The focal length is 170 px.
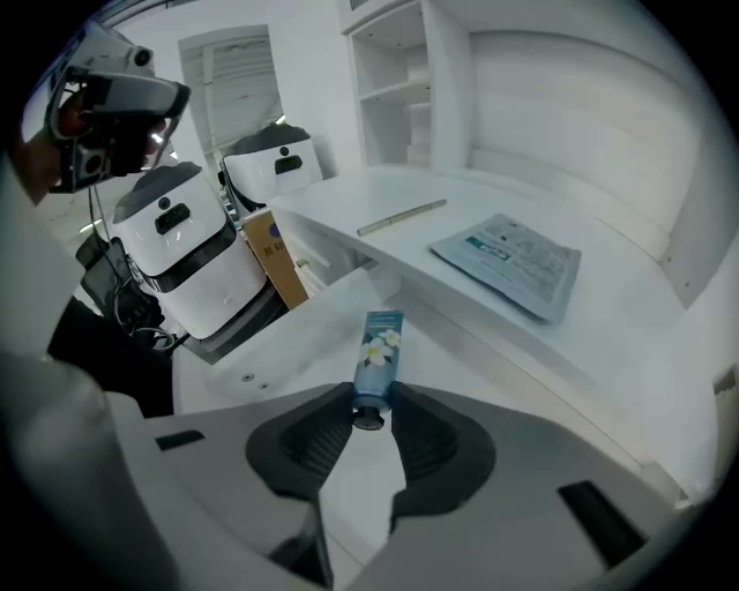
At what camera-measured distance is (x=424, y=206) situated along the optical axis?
0.215 m

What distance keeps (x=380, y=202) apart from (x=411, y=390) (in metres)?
0.255

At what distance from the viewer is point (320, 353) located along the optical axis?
22.5 centimetres

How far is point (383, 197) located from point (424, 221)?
0.381 feet

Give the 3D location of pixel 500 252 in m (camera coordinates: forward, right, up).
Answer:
(0.133, 0.116, 0.040)

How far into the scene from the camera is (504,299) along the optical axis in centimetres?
10.0

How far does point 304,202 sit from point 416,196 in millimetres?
216

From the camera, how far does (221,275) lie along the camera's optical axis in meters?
0.739

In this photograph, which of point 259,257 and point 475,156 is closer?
point 475,156

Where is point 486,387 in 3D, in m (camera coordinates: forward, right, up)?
(0.173, 0.138, -0.109)

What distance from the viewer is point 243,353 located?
5.86 inches

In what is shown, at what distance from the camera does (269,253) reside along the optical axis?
73.2 centimetres

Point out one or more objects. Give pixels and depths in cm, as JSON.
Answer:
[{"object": "open white drawer", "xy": [288, 341], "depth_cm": 18.1}, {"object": "grey-blue flat packet", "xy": [514, 260], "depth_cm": 12.4}, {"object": "thin stick", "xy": [401, 217], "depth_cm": 19.7}]

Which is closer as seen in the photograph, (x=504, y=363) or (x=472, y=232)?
(x=472, y=232)

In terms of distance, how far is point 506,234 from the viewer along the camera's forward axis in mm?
155

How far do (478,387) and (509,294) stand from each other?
13.7 cm

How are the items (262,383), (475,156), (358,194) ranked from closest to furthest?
1. (262,383)
2. (358,194)
3. (475,156)

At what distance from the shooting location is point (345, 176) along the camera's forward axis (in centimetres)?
49.7
